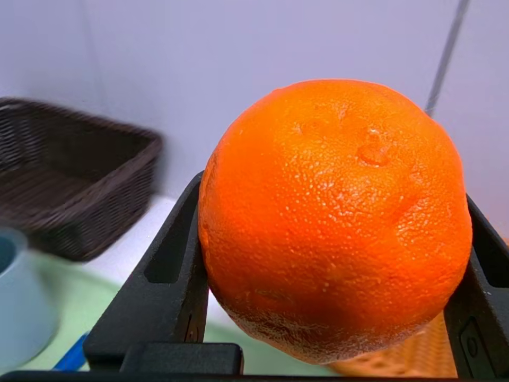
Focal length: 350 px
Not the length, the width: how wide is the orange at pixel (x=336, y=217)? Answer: Approx. 6.5 centimetres.
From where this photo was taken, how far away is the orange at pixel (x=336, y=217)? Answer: Approx. 6.9 centimetres.
